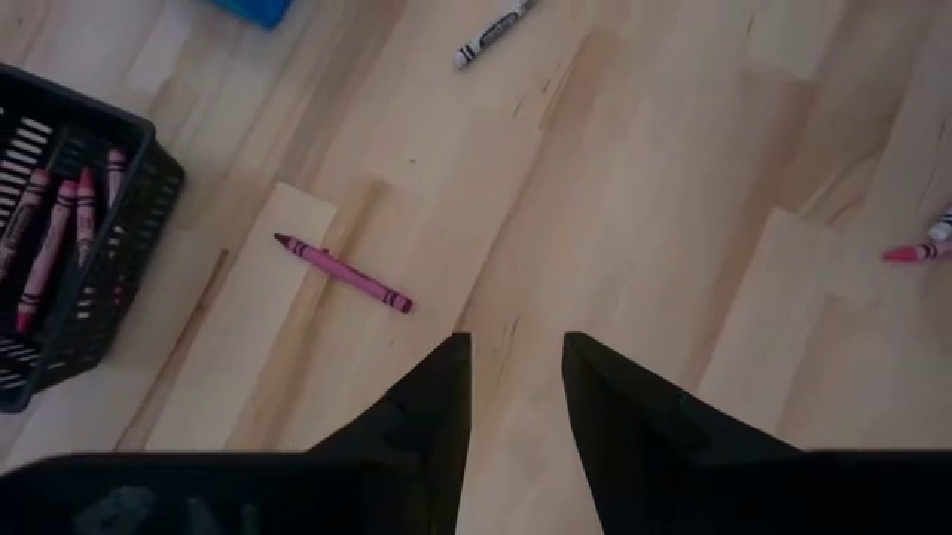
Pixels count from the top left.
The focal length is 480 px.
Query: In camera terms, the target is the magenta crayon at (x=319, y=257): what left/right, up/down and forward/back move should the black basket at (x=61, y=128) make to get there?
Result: 16.0 centimetres right, 7.9 centimetres down and 0.9 centimetres back.
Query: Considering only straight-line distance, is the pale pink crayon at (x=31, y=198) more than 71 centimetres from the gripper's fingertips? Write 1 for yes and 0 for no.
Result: 0
